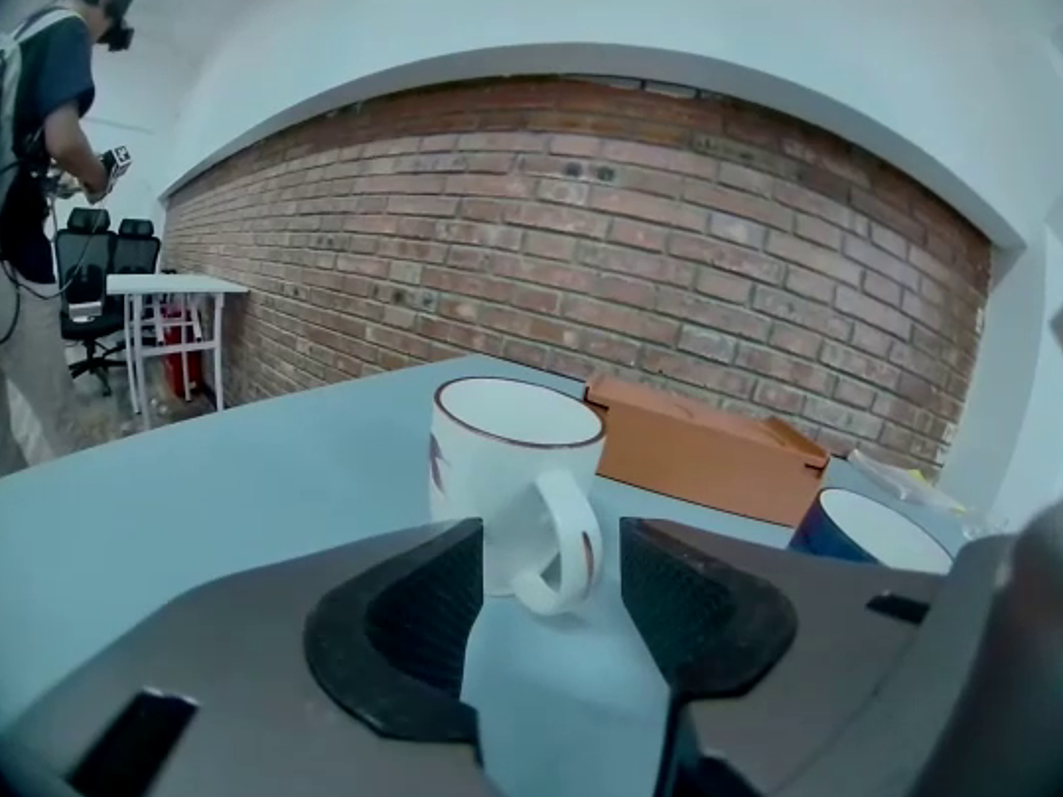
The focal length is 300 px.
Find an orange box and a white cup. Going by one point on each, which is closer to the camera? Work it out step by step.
Orange box: at (679, 446), depth ≈ 24.3 cm
White cup: at (513, 450), depth ≈ 10.6 cm
Compare the depths: 10.6 < 24.3
Answer: white cup
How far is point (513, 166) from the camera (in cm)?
57.9
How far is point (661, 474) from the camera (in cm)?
25.1
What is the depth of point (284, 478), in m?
0.155
